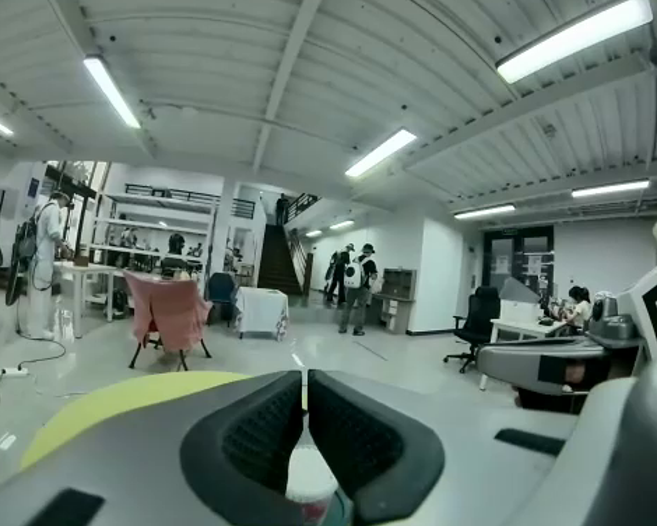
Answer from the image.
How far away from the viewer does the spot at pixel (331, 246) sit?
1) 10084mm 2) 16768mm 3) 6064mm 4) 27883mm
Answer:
3)
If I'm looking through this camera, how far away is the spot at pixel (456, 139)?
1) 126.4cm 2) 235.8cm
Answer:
2)
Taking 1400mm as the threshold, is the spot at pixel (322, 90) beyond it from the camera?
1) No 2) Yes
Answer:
2)
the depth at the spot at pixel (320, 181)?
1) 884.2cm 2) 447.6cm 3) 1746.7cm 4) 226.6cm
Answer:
2)
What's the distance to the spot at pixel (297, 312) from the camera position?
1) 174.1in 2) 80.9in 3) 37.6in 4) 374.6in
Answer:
1)
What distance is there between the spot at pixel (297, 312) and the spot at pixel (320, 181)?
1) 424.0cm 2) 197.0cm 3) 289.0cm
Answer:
3)
